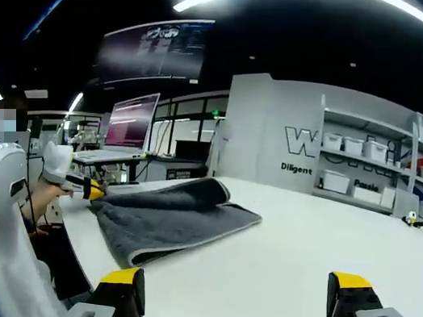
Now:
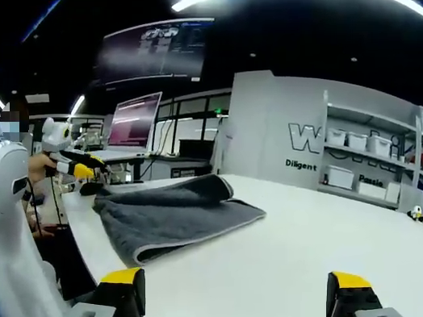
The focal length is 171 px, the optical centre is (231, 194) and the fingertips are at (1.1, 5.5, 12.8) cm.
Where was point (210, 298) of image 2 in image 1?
[206, 301]
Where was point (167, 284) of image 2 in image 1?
[163, 287]
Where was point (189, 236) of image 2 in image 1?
[184, 241]
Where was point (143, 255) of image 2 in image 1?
[138, 259]
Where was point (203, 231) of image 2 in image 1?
[198, 236]
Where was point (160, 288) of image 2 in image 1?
[156, 291]
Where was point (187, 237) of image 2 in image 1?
[182, 241]
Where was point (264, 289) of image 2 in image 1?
[260, 294]
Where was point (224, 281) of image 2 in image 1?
[220, 286]
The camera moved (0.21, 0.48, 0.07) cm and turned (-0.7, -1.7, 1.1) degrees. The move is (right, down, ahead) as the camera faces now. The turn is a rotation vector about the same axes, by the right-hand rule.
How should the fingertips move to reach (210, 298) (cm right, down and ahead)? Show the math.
Match in image 1: (206, 301)
Lens distortion: too large to triangulate
Depth ≈ 16.4 cm
Right of the camera ≈ -2.4 cm
Down from the camera ≈ 11.4 cm
From the fingertips = (right, down, depth) − fingertips = (-2.4, 11.4, 16.4) − (1.1, 5.5, 12.8) = (-3.5, 5.9, 3.6) cm
Between the fingers? no
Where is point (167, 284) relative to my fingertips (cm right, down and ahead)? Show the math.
Match in image 1: (163, 287)
Lens distortion: too large to triangulate
Depth ≈ 17.2 cm
Right of the camera ≈ -7.6 cm
Down from the camera ≈ 10.6 cm
From the fingertips = (right, down, depth) − fingertips = (-7.6, 10.6, 17.2) − (1.1, 5.5, 12.8) = (-8.7, 5.1, 4.4) cm
Between the fingers? no
